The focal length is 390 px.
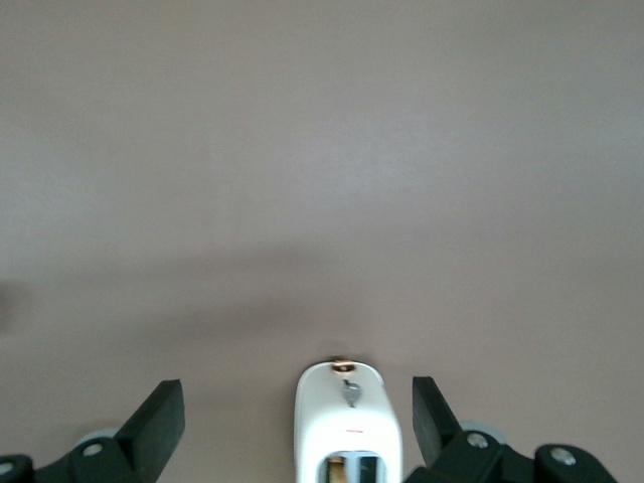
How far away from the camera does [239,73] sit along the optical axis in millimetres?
571

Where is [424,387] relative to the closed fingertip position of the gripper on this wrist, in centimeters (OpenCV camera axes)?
(4.9, -0.5, -1.6)

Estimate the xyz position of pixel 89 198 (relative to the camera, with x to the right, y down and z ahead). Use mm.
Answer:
(-358, -67, 587)

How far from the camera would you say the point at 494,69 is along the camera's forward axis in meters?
0.580

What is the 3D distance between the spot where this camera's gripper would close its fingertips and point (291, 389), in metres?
0.498

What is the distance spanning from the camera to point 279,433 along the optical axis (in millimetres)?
636

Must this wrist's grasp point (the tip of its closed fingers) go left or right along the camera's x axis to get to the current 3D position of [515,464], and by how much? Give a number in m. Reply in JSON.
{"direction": "right", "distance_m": 0.061}

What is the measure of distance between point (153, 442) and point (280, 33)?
1.886ft

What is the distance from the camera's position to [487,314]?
0.623m

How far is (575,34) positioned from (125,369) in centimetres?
86.4

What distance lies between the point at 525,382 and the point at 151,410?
2.195 ft

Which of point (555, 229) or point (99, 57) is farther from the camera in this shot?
point (555, 229)

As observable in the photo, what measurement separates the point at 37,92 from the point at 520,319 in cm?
81.7

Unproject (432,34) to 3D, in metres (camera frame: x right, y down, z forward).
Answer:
(0.159, -0.308, 0.572)

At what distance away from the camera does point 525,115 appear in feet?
1.932

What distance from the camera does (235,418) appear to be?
631 mm

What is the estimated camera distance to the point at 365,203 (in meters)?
0.600

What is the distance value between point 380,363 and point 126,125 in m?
0.536

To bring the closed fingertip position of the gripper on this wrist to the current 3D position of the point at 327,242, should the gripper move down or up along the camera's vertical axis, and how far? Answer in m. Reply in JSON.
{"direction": "up", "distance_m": 0.061}

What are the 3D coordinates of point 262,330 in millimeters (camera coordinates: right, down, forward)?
(-99, 138, 616)

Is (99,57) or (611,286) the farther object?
(611,286)

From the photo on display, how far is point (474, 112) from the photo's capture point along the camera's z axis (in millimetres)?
587

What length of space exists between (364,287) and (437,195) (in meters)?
0.181

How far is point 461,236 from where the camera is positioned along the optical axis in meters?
0.609

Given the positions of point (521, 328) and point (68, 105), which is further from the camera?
point (521, 328)
